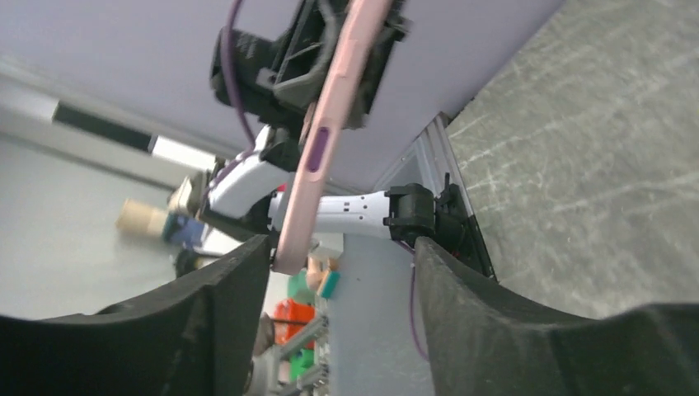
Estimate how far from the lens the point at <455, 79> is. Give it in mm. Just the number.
722
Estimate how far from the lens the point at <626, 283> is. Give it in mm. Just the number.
380
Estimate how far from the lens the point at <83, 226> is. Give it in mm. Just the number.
2689
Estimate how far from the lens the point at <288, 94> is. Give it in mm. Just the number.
218
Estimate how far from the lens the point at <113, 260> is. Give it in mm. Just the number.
2642
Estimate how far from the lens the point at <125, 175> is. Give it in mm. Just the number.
3151
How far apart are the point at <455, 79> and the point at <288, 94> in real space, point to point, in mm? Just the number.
586
